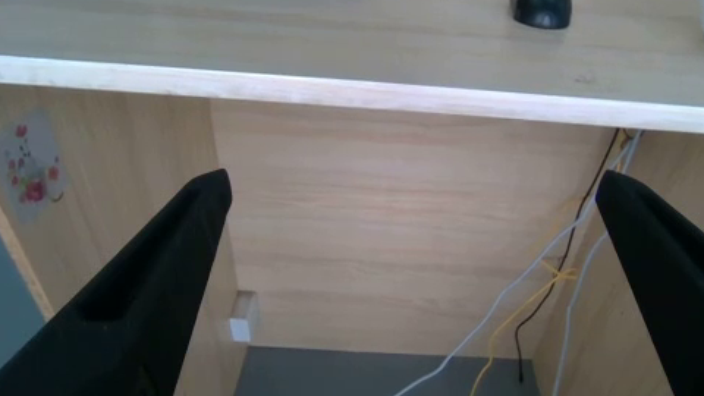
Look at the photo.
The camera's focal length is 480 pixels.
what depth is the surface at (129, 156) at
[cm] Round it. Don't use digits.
fifty-four centimetres
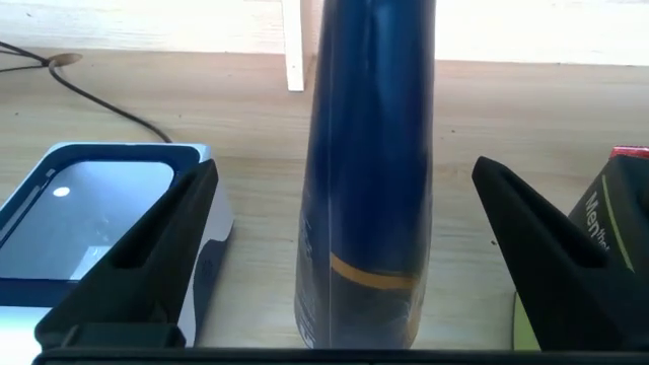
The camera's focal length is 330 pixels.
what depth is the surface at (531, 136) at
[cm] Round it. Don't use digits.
twenty-eight centimetres
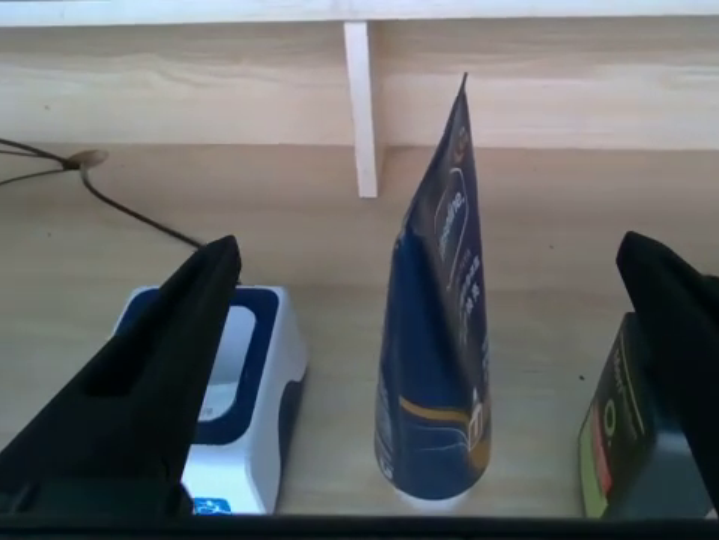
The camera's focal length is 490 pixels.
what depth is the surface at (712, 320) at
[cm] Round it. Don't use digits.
nine centimetres
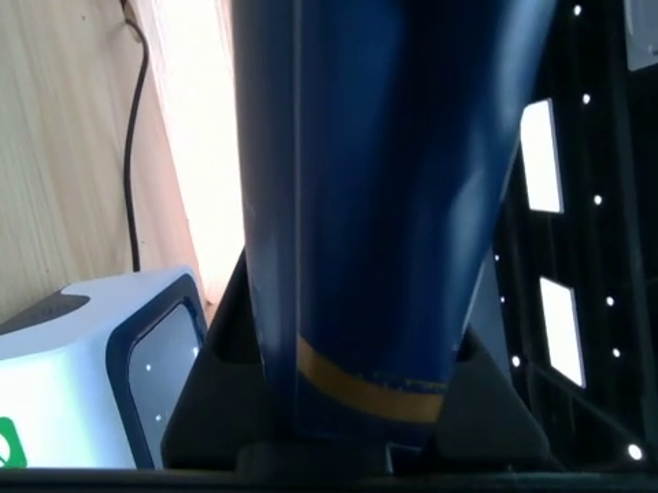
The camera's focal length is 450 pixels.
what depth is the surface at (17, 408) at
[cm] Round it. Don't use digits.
eleven centimetres
